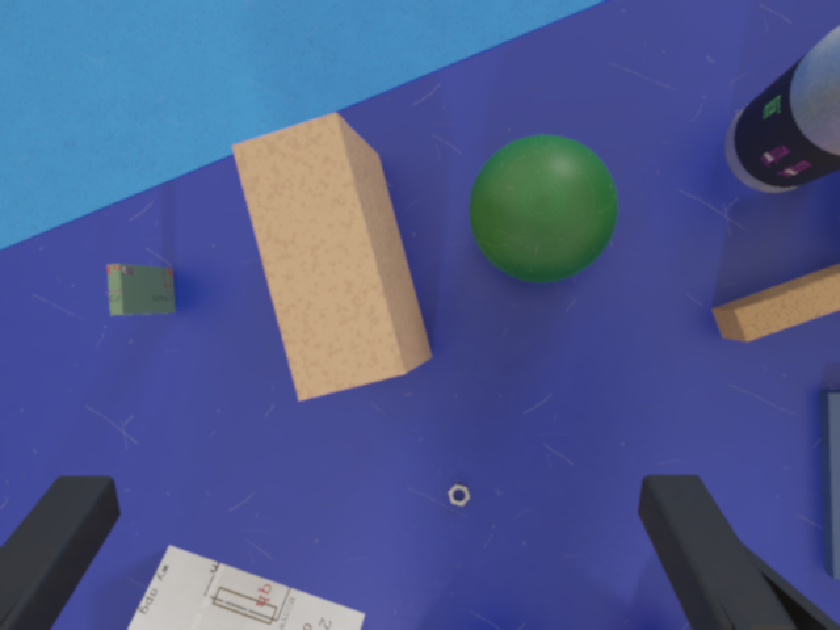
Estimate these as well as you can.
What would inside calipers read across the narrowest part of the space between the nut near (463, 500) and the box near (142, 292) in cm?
17.5
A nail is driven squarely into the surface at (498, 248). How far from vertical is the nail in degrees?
57
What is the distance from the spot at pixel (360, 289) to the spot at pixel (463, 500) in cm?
13.7
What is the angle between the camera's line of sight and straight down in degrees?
8
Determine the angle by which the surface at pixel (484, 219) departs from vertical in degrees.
37
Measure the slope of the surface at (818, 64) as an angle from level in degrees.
71
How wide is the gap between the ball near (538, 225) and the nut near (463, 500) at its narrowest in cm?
11.0
